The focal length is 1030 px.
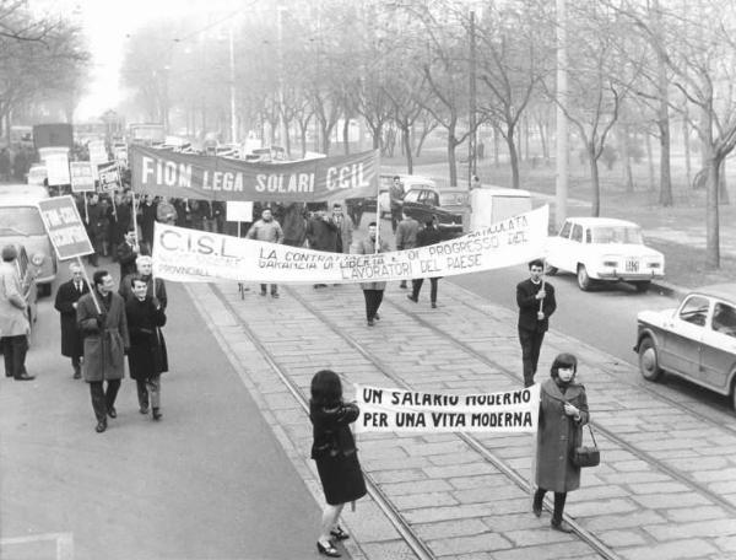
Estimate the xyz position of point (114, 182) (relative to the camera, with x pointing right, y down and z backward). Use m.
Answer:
(-6.12, -2.36, -24.94)

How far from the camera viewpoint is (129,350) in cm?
1062

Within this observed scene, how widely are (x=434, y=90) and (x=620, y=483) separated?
31.7 m

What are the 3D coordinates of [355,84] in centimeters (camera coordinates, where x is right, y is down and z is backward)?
(-63, -963, -5078)

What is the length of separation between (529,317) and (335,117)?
51935 mm

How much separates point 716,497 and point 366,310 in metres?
8.86

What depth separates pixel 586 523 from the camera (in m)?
8.19

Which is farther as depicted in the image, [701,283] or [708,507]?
[701,283]

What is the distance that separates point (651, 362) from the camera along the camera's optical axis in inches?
508

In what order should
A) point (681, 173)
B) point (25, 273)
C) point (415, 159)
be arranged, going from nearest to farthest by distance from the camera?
point (25, 273) → point (681, 173) → point (415, 159)

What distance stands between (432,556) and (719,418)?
5.17m

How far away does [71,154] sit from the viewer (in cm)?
5553

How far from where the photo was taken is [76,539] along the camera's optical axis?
7.70m

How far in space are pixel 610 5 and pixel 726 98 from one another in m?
4.64

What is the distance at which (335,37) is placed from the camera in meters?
53.1

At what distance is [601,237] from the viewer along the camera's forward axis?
20750 mm

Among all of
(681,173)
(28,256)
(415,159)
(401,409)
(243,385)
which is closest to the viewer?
(401,409)

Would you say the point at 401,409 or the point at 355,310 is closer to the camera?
the point at 401,409

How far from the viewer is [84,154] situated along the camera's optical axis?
50.9m

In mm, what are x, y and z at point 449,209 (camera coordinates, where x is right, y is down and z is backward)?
(2373, -2052, -30016)

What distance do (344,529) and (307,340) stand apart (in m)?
7.19

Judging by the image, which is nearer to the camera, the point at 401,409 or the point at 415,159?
the point at 401,409

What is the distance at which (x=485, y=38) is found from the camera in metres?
34.0
